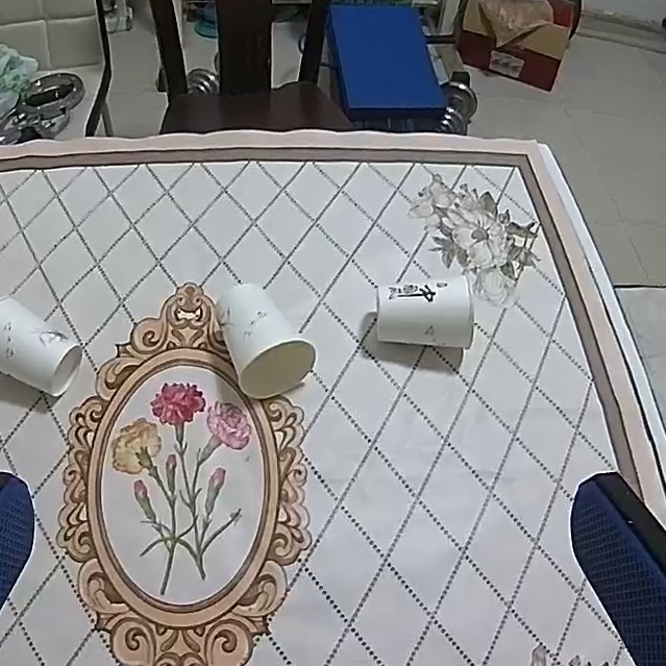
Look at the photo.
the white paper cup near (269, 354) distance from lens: 0.541 meters.
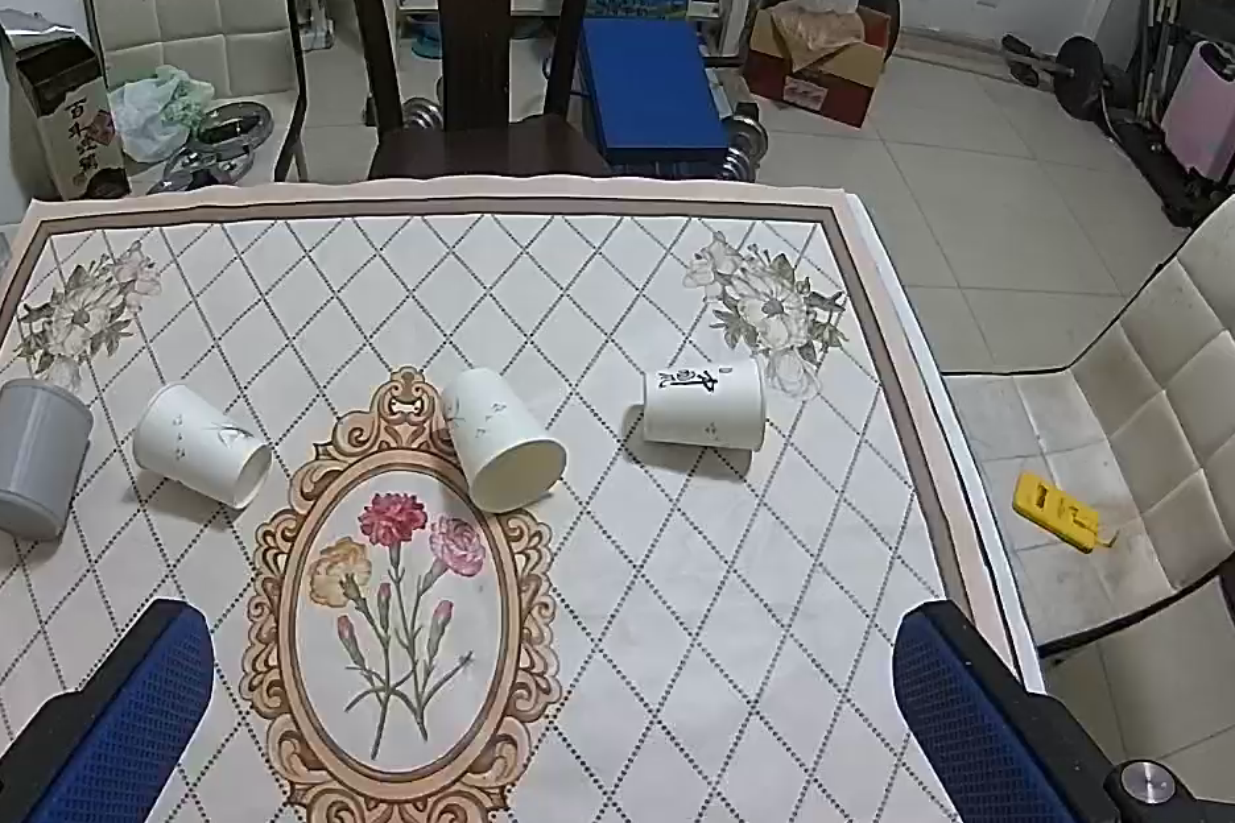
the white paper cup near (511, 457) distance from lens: 0.545 meters.
